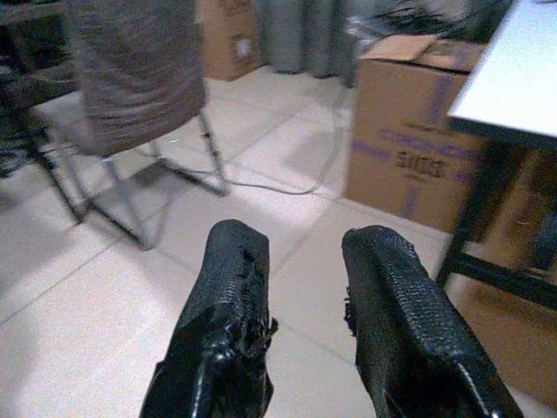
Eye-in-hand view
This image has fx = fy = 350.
Q1. In this picture, how far from the camera is the spot at (96, 83)?
A1. 84.5cm.

Q2. Let me know the depth of the spot at (352, 193).
A2. 130.6cm.

Q3. If you measured straight from the spot at (352, 193) to the spot at (122, 251) with a ruler, what would you get?
A3. 83.3cm.

Q4. So how far away from us is the spot at (391, 148) in this picture?
A4. 109.9cm.

Q5. So how far away from us is the spot at (122, 251) in this picture?
A5. 119.2cm.

Q6. Which one is less deep in the scene, the spot at (377, 280) or the spot at (428, 47)?
A6. The spot at (377, 280).

Q7. If I'm looking through this camera, how far away is the spot at (447, 157)?
A7. 101.2cm.

Q8. Distance between the spot at (447, 157) and the spot at (428, 47) please
A8. 33.3cm.

